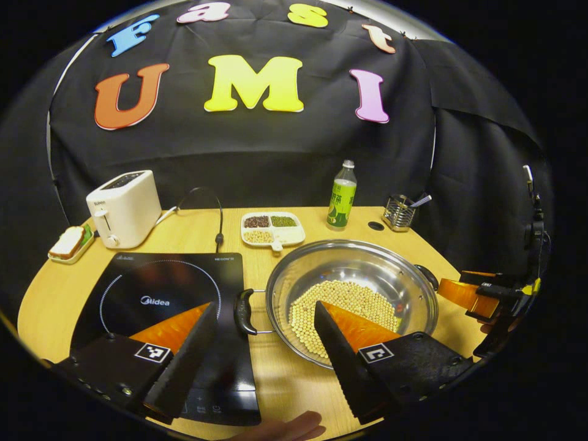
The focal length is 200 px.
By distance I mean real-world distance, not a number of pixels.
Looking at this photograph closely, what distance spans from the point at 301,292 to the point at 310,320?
2.42 inches

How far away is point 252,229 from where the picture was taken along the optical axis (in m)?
0.473

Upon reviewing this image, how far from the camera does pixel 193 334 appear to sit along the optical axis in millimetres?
83

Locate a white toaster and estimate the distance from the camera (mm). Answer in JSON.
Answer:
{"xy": [125, 208], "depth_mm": 298}

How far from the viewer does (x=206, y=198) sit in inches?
26.04

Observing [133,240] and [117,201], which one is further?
[133,240]

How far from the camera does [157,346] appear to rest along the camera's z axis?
2.28 inches

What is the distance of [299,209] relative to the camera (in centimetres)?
63.5

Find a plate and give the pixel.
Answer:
(76, 256)

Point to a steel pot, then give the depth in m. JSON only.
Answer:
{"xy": [351, 293], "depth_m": 0.328}

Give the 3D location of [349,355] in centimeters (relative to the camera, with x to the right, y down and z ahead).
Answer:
(3.0, 7.4, 7.1)

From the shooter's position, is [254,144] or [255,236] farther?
[254,144]

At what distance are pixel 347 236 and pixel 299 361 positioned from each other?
386 millimetres

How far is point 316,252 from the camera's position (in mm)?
333

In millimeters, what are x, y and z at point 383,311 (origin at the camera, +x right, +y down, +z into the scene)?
(160, 175, 281)

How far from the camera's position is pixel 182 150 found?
554 millimetres

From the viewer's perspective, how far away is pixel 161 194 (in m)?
0.595

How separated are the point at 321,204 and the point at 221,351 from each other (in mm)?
717

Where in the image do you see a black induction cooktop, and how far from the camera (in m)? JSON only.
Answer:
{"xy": [155, 293], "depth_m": 0.214}

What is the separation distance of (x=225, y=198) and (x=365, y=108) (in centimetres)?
70.4

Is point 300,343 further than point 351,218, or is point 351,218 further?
point 351,218

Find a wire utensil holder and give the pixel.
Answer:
(398,212)

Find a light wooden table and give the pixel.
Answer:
[65, 293]
